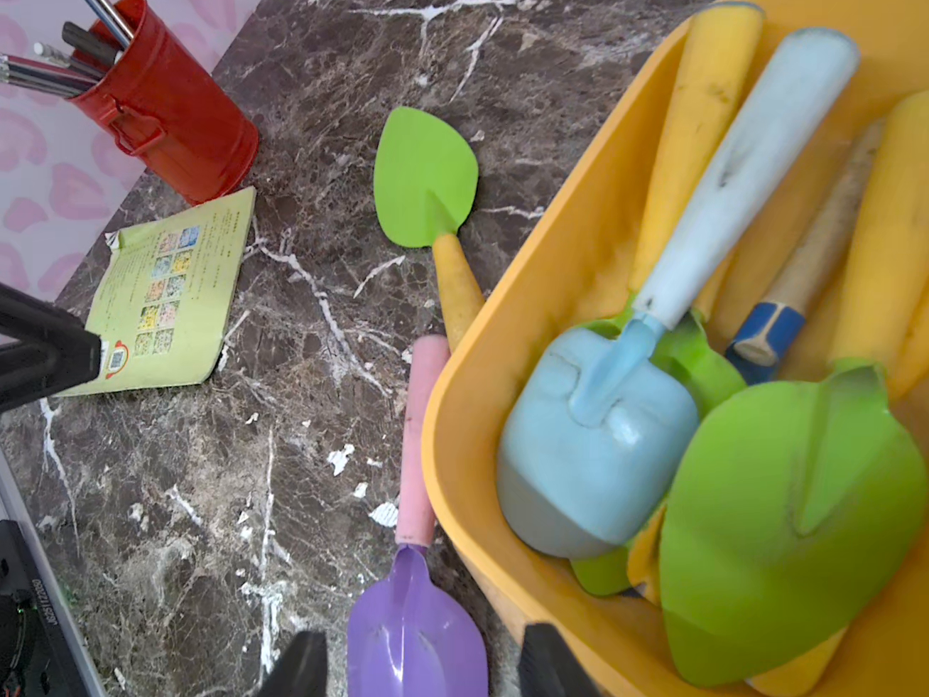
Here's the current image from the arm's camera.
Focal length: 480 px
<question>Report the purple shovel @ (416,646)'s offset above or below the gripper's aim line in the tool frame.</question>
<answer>down by 97 mm</answer>
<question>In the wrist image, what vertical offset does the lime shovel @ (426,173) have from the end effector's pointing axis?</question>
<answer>up by 64 mm</answer>
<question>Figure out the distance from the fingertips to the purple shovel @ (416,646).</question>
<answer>123 mm</answer>
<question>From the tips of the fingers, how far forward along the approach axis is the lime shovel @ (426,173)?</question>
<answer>278 mm</answer>
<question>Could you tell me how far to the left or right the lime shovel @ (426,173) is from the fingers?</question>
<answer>right by 6 mm</answer>
